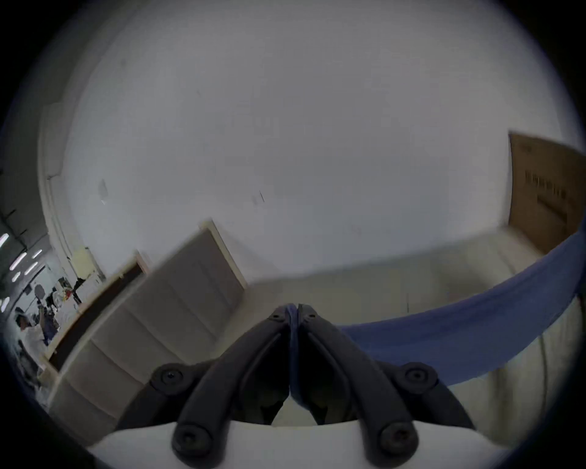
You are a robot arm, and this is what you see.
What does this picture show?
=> A black two-fingered gripper holds a strip of blue fabric above a pale surface, with a plain white wall behind it.
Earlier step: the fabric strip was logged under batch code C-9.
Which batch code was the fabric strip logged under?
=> It was logged under batch code C-9.
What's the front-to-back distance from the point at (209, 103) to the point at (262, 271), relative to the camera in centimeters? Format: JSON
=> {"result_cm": 34.8}
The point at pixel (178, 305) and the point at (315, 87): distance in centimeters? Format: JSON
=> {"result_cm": 85.2}
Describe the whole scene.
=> A dark gripper in the foreground grips blue cloth that stretches off to the right over a pale, cloth-like surface. A grey padded panel stands on the left and a brown cardboard piece stands on the right, in front of a large white wall. At the far left, part of a room with ceiling lights and a person can be seen.
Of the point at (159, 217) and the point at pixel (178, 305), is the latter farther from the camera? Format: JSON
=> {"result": false}
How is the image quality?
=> The picture is rather dim and soft, with wide-angle distortion and dark corners.
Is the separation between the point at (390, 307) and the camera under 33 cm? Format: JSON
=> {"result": false}
